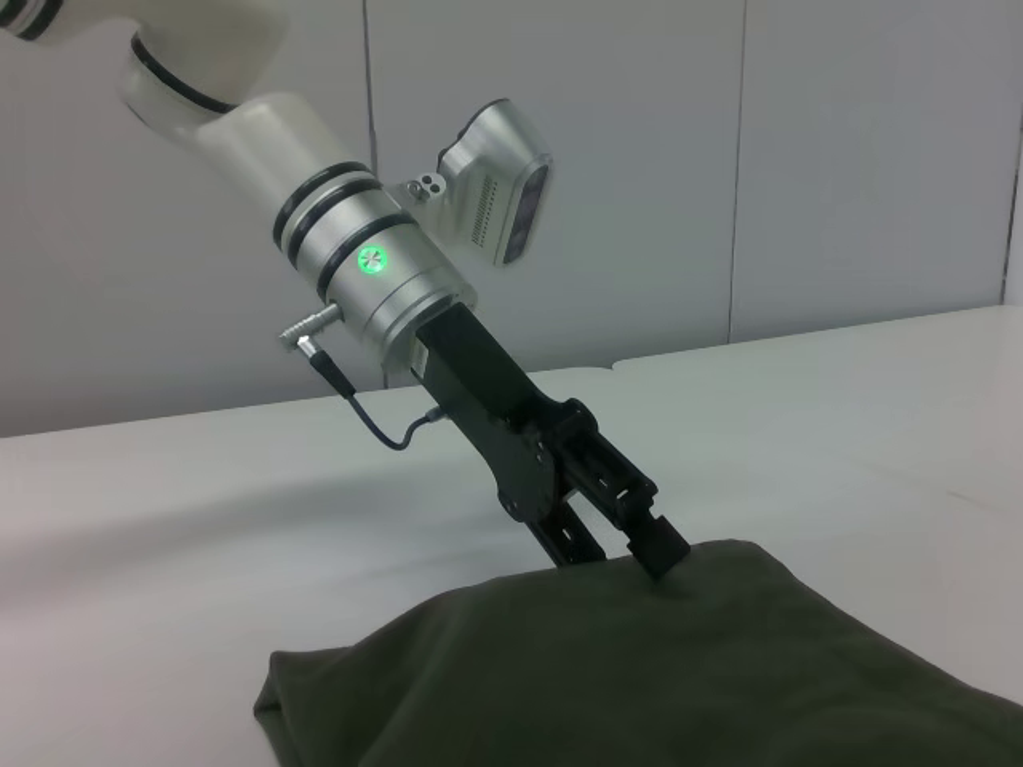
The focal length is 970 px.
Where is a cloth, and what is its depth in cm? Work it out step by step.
Position in the image: (720, 663)
Edges: (275, 654), (910, 654)
Span in pixels = 910 − 275 = 635 px
True span ≈ 26.2 cm
Distance = focal length × true span ÷ span in pixels = 970 × 26.2 ÷ 635 = 40.0 cm
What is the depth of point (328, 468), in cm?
67.2
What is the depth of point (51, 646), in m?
0.44
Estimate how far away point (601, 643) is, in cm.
41.0
